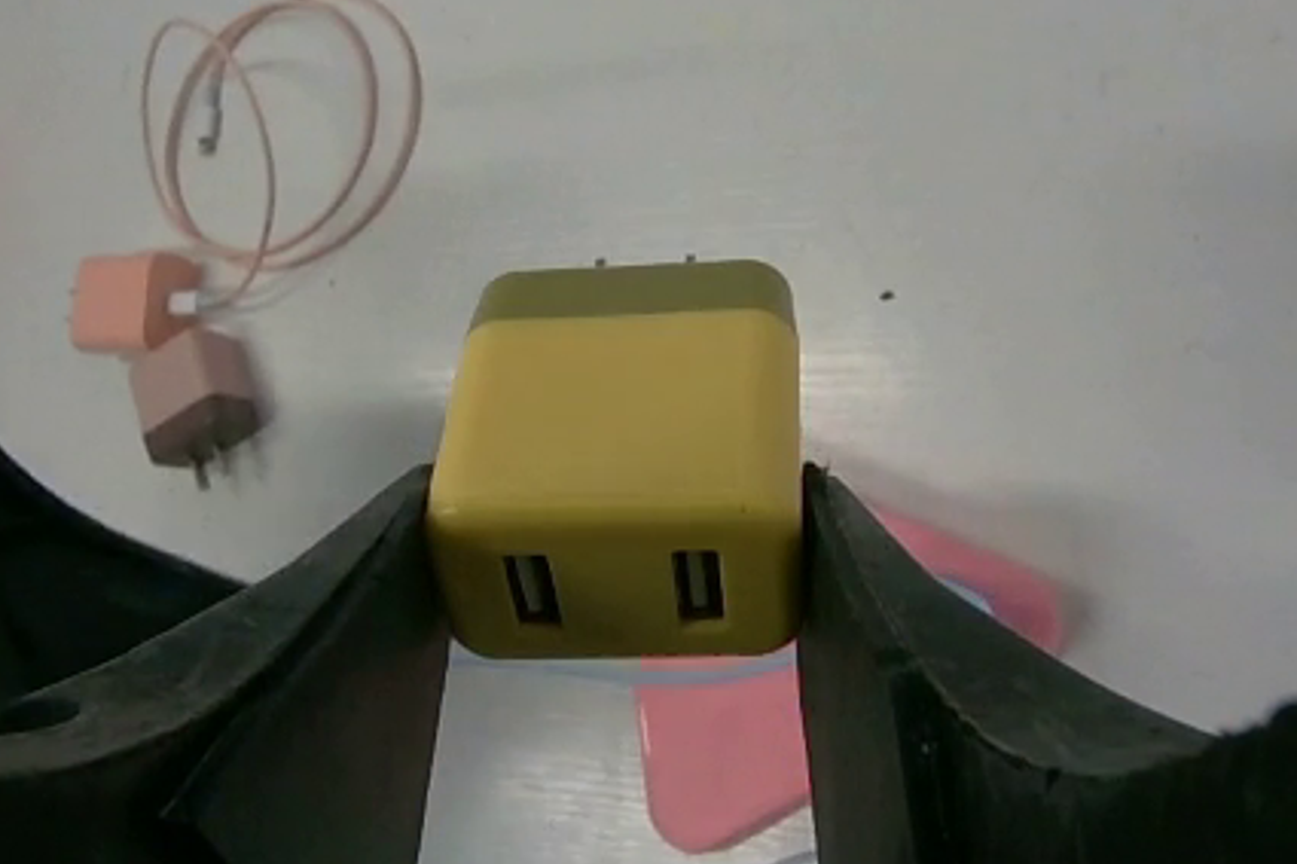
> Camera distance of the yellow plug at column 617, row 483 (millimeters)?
127
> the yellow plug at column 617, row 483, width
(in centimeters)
3.9
